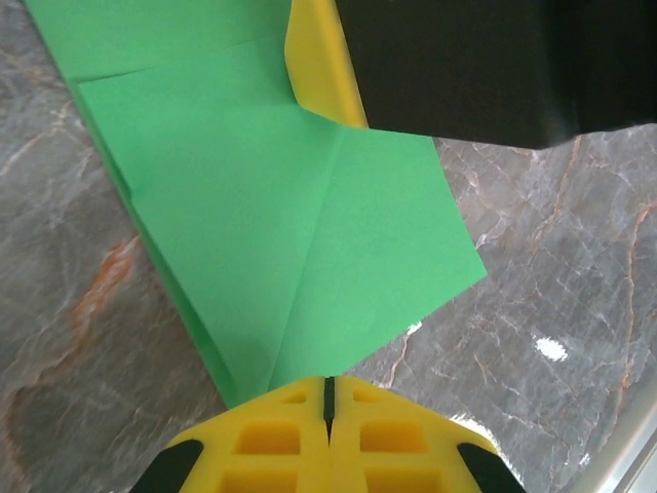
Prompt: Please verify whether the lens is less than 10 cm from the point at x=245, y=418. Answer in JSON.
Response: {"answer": true}

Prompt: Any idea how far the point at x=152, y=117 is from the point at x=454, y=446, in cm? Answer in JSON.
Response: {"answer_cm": 9}

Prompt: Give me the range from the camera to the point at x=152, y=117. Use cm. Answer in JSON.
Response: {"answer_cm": 10}

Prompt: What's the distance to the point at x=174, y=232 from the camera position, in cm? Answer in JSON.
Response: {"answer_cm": 10}

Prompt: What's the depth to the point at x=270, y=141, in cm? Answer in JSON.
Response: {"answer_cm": 11}

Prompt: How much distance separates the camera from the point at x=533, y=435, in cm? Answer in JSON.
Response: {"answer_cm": 16}

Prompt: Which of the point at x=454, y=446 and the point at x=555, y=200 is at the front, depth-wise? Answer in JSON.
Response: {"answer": "point at x=454, y=446"}

